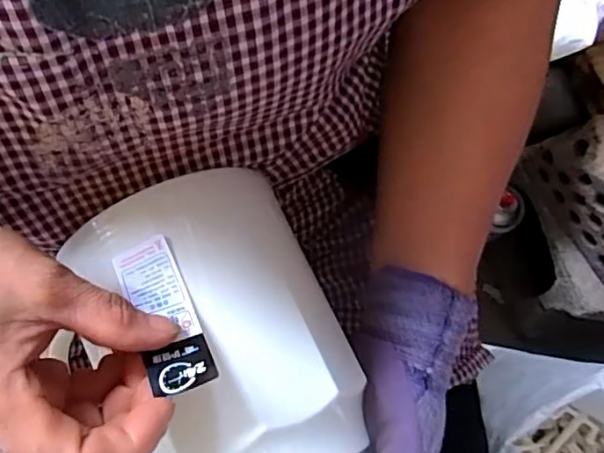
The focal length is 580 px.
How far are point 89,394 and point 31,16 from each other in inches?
5.88

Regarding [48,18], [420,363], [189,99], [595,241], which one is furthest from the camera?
[595,241]

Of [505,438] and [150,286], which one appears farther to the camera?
[505,438]

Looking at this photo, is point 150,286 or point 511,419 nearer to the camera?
point 150,286

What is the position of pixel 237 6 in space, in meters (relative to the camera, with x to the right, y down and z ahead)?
(-0.023, -0.078, 0.209)

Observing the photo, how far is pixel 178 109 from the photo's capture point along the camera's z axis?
235 mm

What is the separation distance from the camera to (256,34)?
0.218 meters

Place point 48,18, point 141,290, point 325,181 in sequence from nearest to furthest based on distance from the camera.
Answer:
point 48,18 → point 141,290 → point 325,181

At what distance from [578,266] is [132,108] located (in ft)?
1.914

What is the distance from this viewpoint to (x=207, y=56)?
21.8cm

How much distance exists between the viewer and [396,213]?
335 millimetres

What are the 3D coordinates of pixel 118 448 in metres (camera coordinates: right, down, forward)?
(-0.064, 0.077, 0.194)

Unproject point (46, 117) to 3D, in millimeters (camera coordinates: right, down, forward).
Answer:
(-98, -42, 214)

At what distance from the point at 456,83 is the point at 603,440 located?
414mm

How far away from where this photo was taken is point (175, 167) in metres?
0.288

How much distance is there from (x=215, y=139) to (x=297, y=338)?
10.3cm

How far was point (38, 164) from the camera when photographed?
0.789 feet

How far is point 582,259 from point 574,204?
0.066 meters

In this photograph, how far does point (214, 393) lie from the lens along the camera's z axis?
0.812 feet

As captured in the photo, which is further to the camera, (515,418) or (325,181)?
(515,418)

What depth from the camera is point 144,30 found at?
0.672ft

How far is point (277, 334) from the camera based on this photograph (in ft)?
0.884

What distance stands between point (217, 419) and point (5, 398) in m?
0.094
